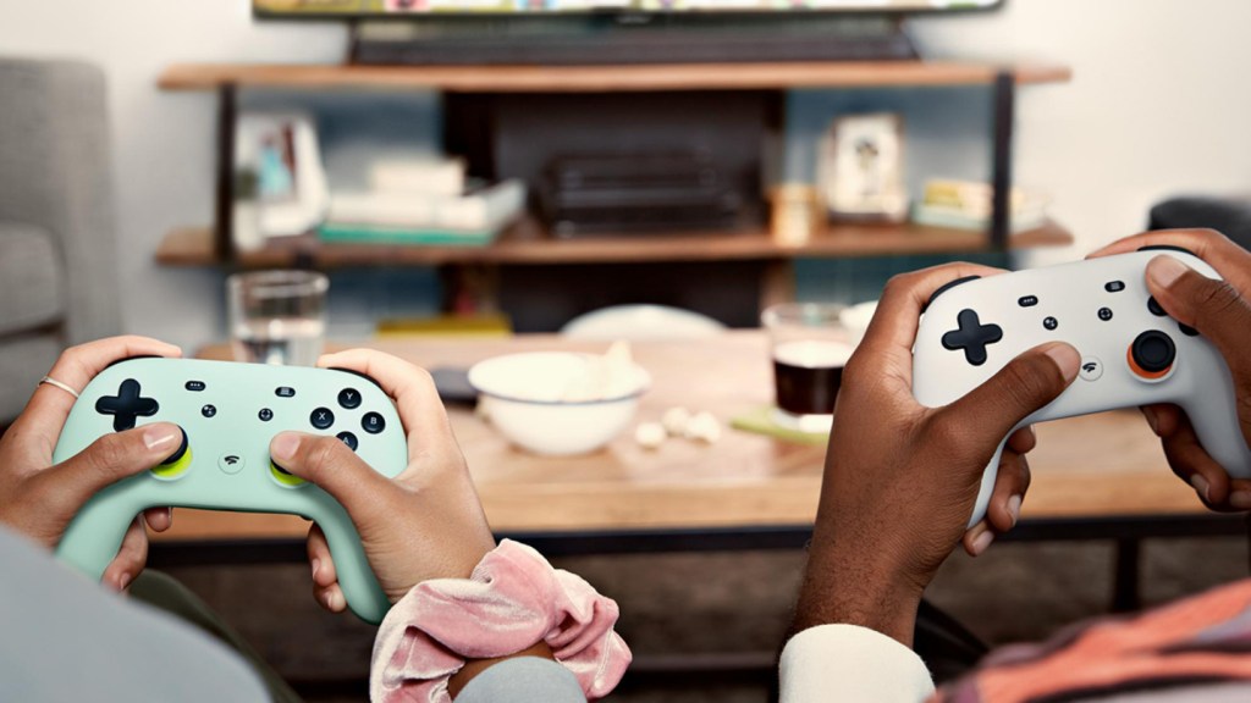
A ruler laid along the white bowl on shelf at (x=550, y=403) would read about 0.127 metres.
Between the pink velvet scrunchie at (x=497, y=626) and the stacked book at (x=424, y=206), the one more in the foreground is the pink velvet scrunchie.
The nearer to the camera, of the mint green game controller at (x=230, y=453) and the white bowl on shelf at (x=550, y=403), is the mint green game controller.
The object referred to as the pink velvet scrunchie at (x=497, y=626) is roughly 0.112 metres long.
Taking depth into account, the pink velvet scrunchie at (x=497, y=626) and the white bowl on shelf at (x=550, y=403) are 0.594 metres apart.
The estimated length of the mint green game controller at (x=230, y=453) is 0.170 metres.
